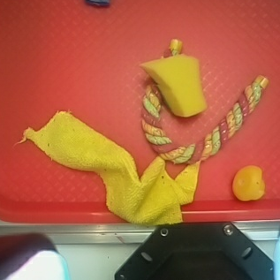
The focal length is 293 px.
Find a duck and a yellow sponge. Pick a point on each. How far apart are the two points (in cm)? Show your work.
Duck: at (249, 185), depth ~ 27.3 cm
Yellow sponge: at (177, 84), depth ~ 25.0 cm
Gap across the image ~ 11.2 cm
Depth gap = 27.3 - 25.0 = 2.3 cm
Total distance = sqrt(gap across the image**2 + depth gap**2) = sqrt(11.2**2 + 2.3**2) = 11.4 cm
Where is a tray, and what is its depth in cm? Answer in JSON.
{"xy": [28, 48], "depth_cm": 28.8}
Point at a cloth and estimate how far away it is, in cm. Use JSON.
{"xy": [114, 171], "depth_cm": 25.9}
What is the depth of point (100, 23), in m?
0.29
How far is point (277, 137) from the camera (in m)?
0.29
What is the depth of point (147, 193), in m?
0.26
